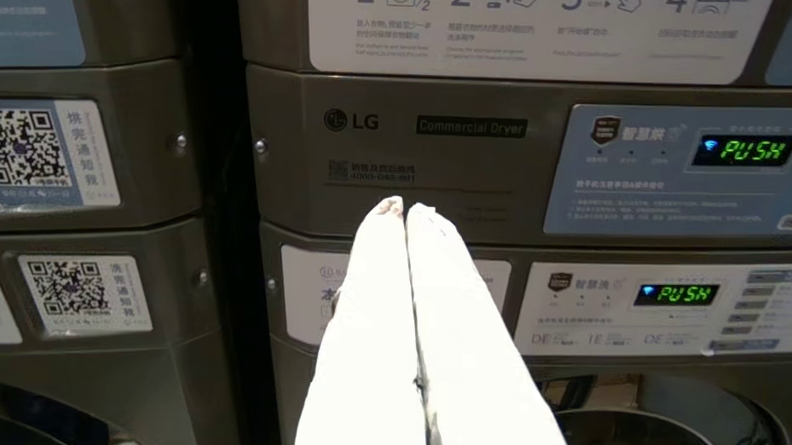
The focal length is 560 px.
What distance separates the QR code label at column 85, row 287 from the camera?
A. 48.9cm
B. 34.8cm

A.

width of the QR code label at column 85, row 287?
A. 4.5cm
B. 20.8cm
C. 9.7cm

C.

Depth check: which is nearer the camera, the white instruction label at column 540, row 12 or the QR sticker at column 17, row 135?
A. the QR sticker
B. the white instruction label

B.

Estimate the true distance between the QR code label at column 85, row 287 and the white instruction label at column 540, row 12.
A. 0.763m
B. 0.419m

B.

